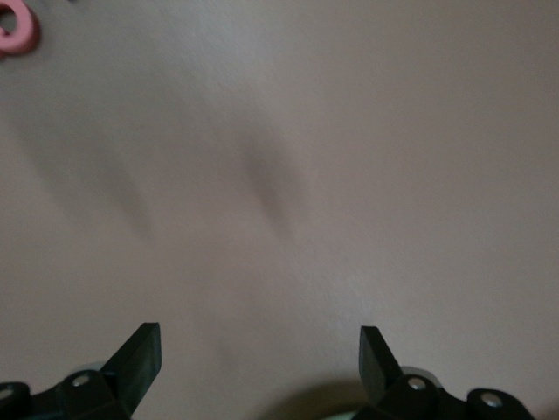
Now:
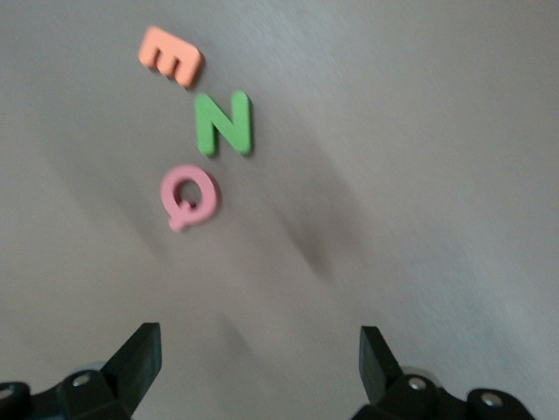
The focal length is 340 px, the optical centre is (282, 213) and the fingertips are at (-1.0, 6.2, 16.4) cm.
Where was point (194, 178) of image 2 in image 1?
[10, 4]
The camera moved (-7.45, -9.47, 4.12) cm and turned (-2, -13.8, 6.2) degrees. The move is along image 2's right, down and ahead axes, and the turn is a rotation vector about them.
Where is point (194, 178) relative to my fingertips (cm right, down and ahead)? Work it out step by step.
Same point in image 1: (10, 4)
Lens distortion: small
Corrected for the turn = (10, 4) rotated by (2, 13.8, -6.2) degrees = (103, 43)
Parallax in y = 43 - 178 = -135 px
Pixels from centre = 43 - 213 = -170 px
Depth = (focal length * move down - pixels from centre * move ahead) / parallax = (340 * (-9.47) - (-170) * 4.12) / (-135) = (-3219.8 - (-700.4)) / (-135) = -2519.4 / (-135) = 18.7 cm
Right of the camera = (x - centre x) * depth / focal length = (194 - 282) * 18.7 / 340 = -4.8 cm
Down from the camera = (y - centre y) * depth / focal length = (178 - 213) * 18.7 / 340 = -1.9 cm
From the fingertips = (right, down, depth) - fingertips = (-4.8, -1.9, 18.7) - (-1.0, 6.2, 16.4) = (-3.8, -8.1, 2.3) cm
If I closed now, would that point be between the fingertips? no
